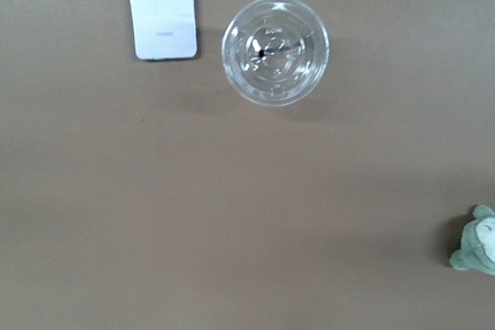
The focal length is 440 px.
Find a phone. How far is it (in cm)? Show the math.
Position in the image: (165, 19)
Endpoints: (132, 23), (196, 19)
Size in pixels = sqrt((196 - 132)^2 + (23 - 19)^2) = 64 px
Physical size: about 7.8 cm
Depth = focal length * physical size / size in pixels = 440 * 7.8 / 64 = 53.6 cm
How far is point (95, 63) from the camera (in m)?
0.55
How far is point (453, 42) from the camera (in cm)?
52.9
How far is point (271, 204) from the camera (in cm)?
59.9
